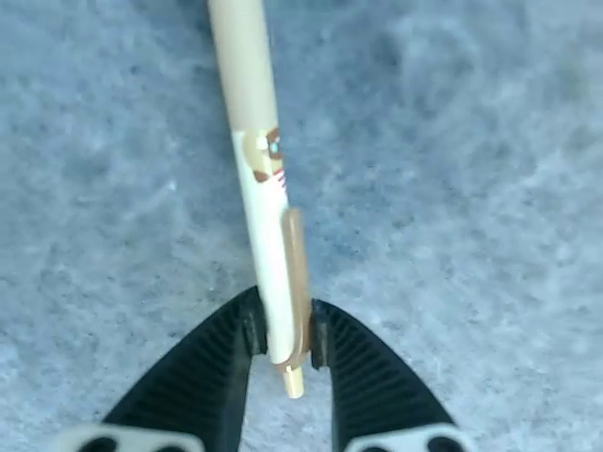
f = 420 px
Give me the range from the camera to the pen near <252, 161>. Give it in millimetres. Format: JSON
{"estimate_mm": 97}
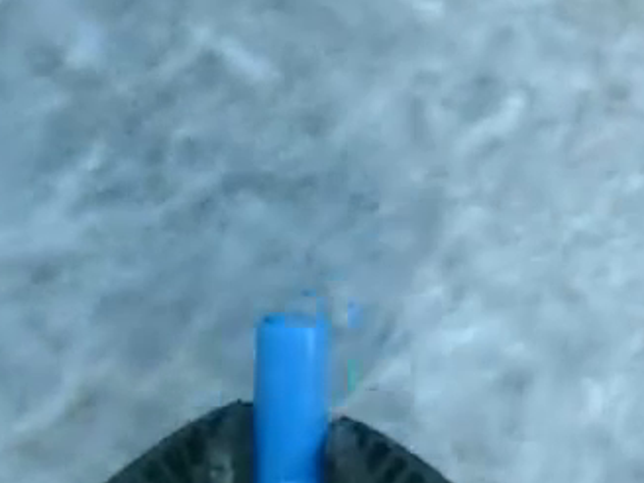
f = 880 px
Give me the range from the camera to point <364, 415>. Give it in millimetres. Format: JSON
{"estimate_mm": 130}
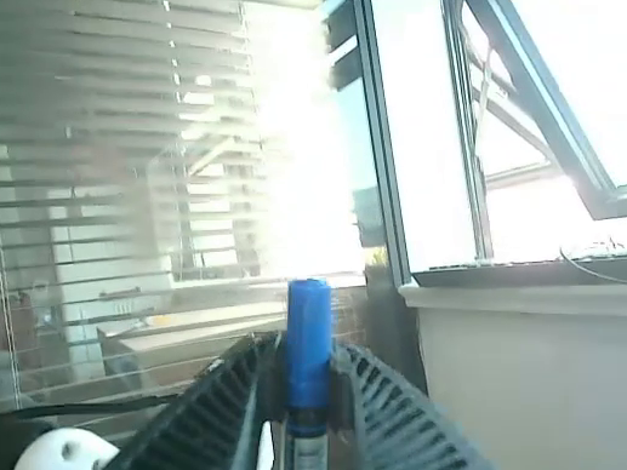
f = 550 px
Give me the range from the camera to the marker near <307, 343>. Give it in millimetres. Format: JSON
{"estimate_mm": 117}
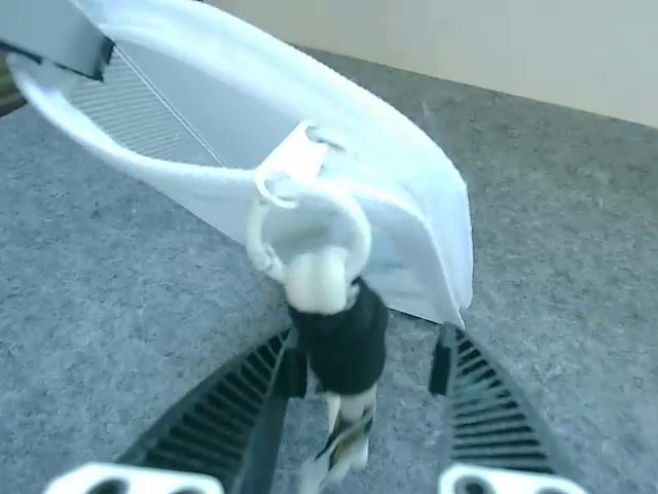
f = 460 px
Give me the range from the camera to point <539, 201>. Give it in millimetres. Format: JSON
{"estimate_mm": 346}
